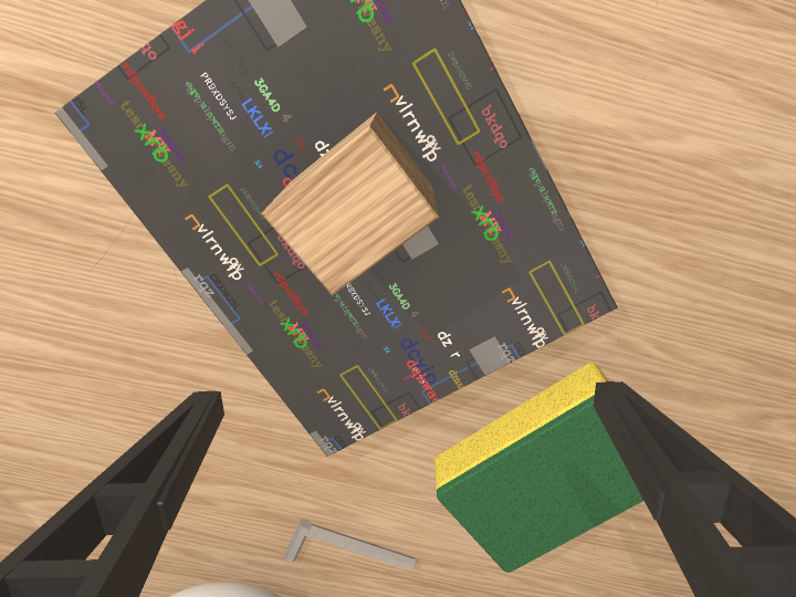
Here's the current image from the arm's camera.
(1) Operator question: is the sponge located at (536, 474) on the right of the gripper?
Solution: yes
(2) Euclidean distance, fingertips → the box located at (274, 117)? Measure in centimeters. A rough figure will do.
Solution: 18
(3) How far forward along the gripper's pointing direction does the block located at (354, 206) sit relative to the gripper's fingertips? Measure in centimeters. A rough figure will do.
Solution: 11
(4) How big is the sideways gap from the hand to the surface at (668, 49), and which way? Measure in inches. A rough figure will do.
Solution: 5 right
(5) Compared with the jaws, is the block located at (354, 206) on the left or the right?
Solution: left
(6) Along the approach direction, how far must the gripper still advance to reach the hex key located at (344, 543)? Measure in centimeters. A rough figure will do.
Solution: 18
